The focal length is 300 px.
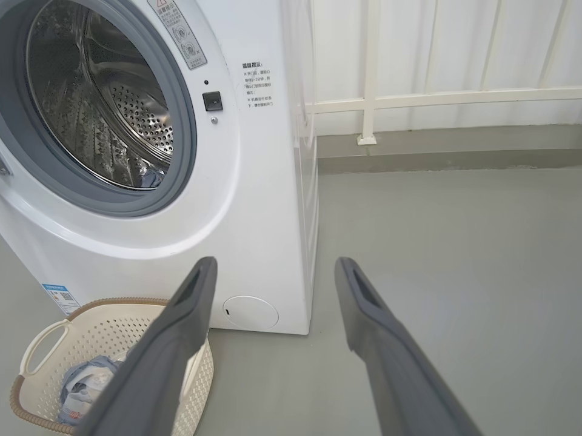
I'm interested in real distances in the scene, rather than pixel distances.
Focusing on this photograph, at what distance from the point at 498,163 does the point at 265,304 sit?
3.132ft

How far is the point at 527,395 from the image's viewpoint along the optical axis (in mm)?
464

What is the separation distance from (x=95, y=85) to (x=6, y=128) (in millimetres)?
292

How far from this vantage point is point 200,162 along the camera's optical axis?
0.388m

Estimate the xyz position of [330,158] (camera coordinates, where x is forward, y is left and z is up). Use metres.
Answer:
(1.074, -0.135, 0.209)

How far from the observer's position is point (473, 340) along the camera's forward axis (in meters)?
0.546

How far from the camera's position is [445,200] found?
36.29 inches

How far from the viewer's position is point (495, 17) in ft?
2.981

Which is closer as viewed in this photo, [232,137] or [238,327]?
[232,137]

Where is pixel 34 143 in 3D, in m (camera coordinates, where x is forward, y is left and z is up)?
(0.428, 0.399, 0.117)

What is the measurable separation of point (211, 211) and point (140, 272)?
20.0 centimetres

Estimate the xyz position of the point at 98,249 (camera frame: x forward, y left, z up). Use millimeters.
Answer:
(493, 333, -54)

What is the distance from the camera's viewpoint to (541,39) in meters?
0.931

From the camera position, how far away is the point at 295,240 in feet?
1.381

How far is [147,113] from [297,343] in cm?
59.9

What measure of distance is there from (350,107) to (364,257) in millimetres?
572

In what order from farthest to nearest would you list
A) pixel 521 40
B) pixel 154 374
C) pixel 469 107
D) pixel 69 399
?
pixel 469 107, pixel 521 40, pixel 69 399, pixel 154 374

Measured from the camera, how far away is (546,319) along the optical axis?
0.566 meters

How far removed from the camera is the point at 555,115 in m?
1.119

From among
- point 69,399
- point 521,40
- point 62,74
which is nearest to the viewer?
point 69,399

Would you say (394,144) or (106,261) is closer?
(106,261)

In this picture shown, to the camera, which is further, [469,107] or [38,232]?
[469,107]

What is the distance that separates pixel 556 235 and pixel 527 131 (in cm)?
54.2
